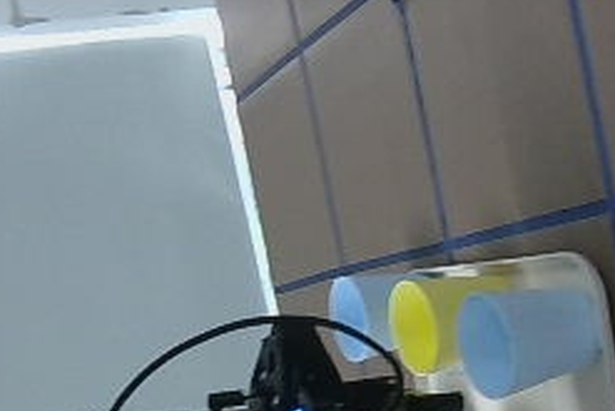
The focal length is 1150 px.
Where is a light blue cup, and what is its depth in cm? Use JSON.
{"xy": [526, 337], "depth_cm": 78.6}
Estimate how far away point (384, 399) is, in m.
0.823
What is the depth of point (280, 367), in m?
0.751
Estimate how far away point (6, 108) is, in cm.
222.7
